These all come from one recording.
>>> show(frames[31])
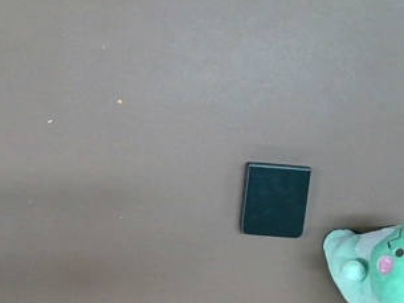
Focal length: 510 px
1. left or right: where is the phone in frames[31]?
right
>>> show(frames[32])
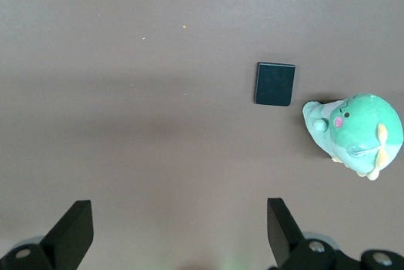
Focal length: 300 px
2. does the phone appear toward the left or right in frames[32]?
right
